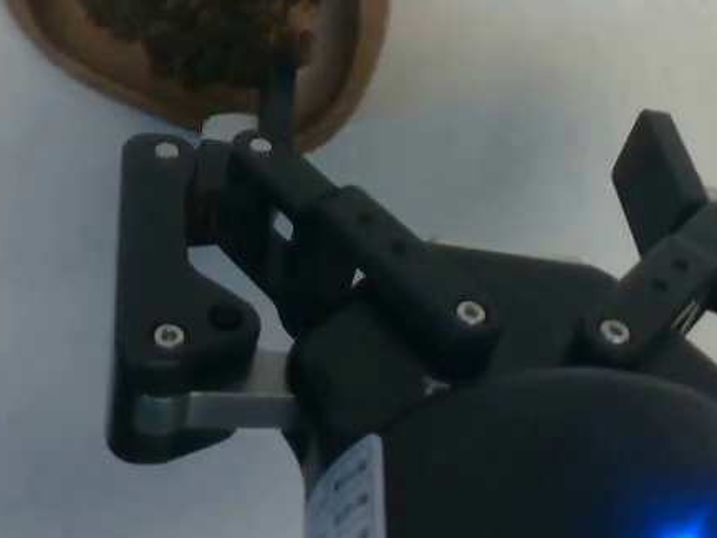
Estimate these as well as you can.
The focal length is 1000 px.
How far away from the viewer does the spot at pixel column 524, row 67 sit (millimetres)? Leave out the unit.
294
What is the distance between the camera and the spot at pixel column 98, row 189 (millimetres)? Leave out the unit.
313
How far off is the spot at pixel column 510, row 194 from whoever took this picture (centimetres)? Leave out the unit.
32.1
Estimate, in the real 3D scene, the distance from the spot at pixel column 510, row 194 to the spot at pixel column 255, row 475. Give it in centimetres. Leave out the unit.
15.8
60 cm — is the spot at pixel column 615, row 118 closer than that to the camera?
Yes.
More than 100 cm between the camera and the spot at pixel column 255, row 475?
No.
